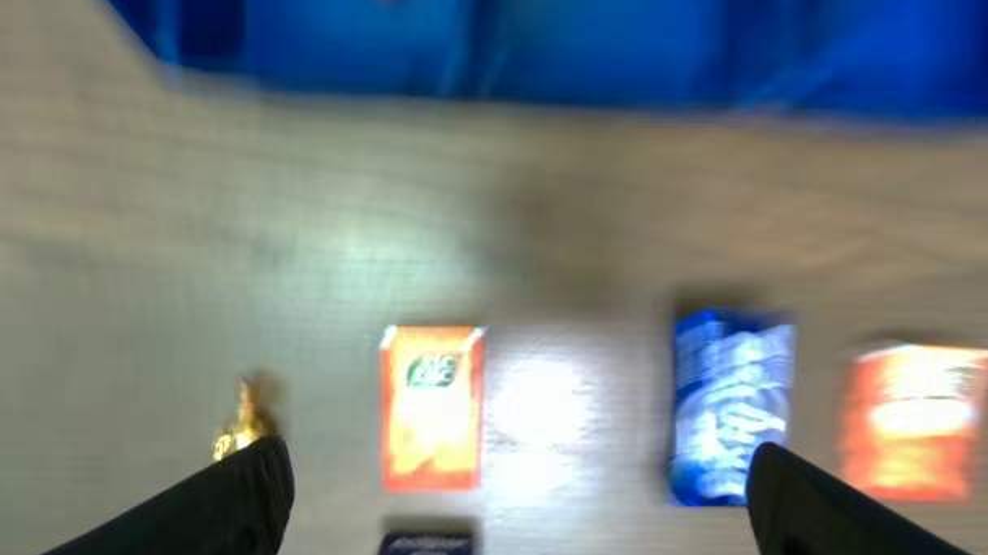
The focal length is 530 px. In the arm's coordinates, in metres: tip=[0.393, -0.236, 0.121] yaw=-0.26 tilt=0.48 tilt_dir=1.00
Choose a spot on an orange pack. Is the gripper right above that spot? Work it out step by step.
Orange pack: at (434, 403)
Where the gripper would land: (481, 358)
Error right in the image ≈ -0.020 m
Error up in the image ≈ -0.019 m
Image right, in the arm's axes = (cos(yaw), sin(yaw)) = (cos(-0.26), sin(-0.26)) = (0.966, -0.257)
Image up, in the arm's axes = (-sin(yaw), cos(yaw)) = (0.257, 0.966)
Move = error right × image right + error up × image up = -0.020 × (0.966, -0.257) + (-0.019) × (0.257, 0.966) = (-0.024, -0.013) m
New position = tip + move = (0.393, -0.236) + (-0.024, -0.013) = (0.369, -0.249) m
Length of the move = √((-0.024)² + (-0.013)²) = 0.027 m
Lined up (within 0.02 m)? 0.027 ≥ 0.02, so no
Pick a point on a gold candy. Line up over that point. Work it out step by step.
Gold candy: at (246, 424)
Where the gripper would land: (481, 358)
Error right in the image ≈ -0.099 m
Error up in the image ≈ -0.028 m
Image right, in the arm's axes = (cos(yaw), sin(yaw)) = (cos(-0.26), sin(-0.26)) = (0.966, -0.257)
Image up, in the arm's axes = (-sin(yaw), cos(yaw)) = (0.257, 0.966)
Move = error right × image right + error up × image up = -0.099 × (0.966, -0.257) + (-0.028) × (0.257, 0.966) = (-0.103, -0.002) m
New position = tip + move = (0.393, -0.236) + (-0.103, -0.002) = (0.290, -0.238) m
Length of the move = √((-0.103)² + (-0.002)²) = 0.103 m
Lined up before the move (within 0.02 m)? 0.103 ≥ 0.02, so no
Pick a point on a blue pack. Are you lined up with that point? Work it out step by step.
Blue pack: at (732, 408)
Where the gripper would land: (481, 358)
Error right in the image ≈ 0.102 m
Error up in the image ≈ -0.017 m
Image right, in the arm's axes = (cos(yaw), sin(yaw)) = (cos(-0.26), sin(-0.26)) = (0.966, -0.257)
Image up, in the arm's axes = (-sin(yaw), cos(yaw)) = (0.257, 0.966)
Move = error right × image right + error up × image up = 0.102 × (0.966, -0.257) + (-0.017) × (0.257, 0.966) = (0.094, -0.043) m
New position = tip + move = (0.393, -0.236) + (0.094, -0.043) = (0.487, -0.279) m
Length of the move = √(0.094² + (-0.043)²) = 0.103 m
Lined up (within 0.02 m)? 0.103 ≥ 0.02, so no
